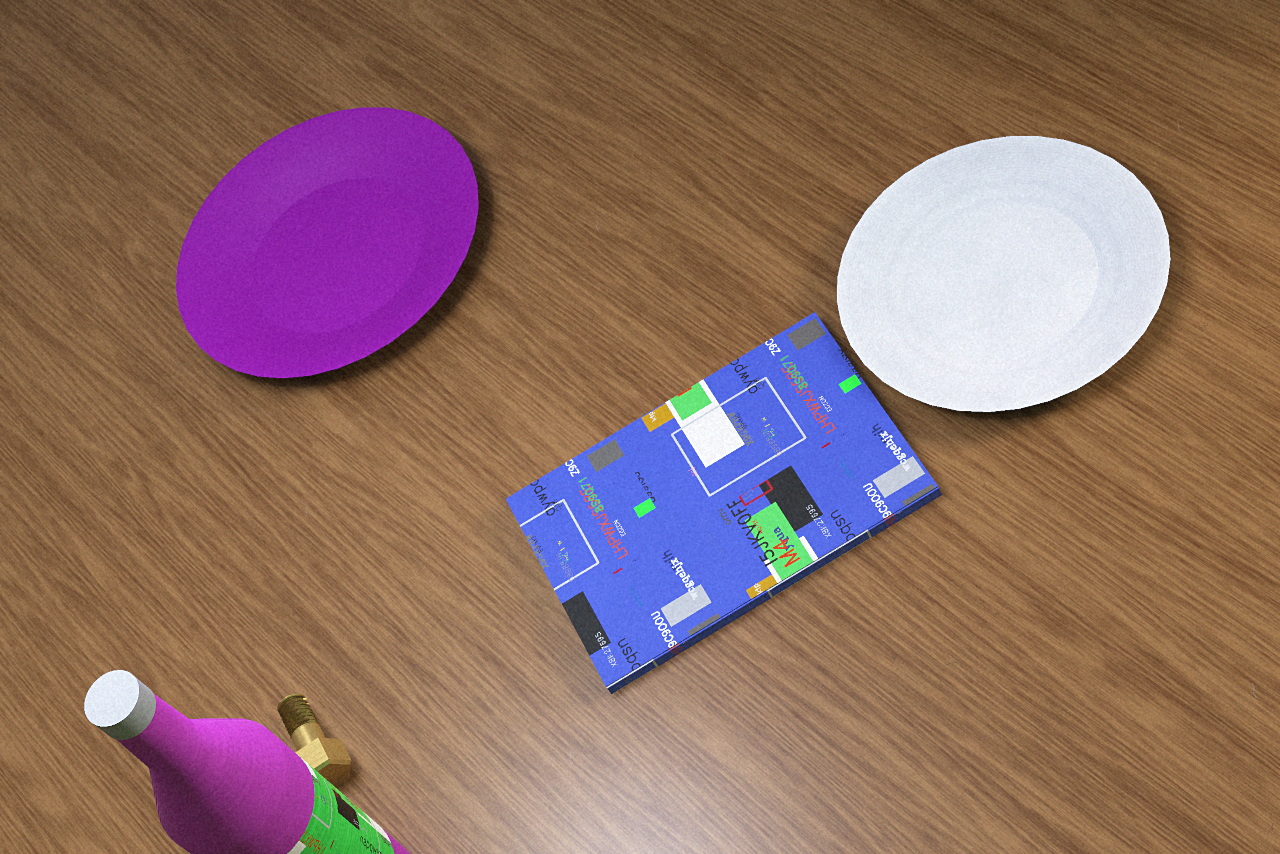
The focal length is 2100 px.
Find the depth of the bolt at (x=314, y=740). I need it in feet. Roughly is fine. Answer in JSON. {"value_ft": 4}
Which is nearest the camera out of the bottle at (x=230, y=780) and the book at (x=719, y=501)? Answer in JSON. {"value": "bottle"}
Depth estimate for the plate at (x=327, y=242), please. I need it in feet. Roughly is fine. Answer in JSON. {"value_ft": 5}
From the bottle at (x=230, y=780), how far is the point at (x=139, y=372) (feet)? Roughly is fine. Answer in JSON. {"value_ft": 2}
Tell me if the point at (x=618, y=233) is beyond 9.3 feet from the camera. Answer in JSON. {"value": false}
Would you say the point at (x=139, y=372) lies more than 3.7 feet from where the camera is? Answer in JSON. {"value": true}
Camera-to-point at (x=280, y=791) range (feet)? Roughly is fine. Answer in JSON. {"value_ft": 4}
Where along the depth axis is the point at (x=172, y=461), counting from the camera (feet)? Roughly is fine. Answer in JSON. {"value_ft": 5}
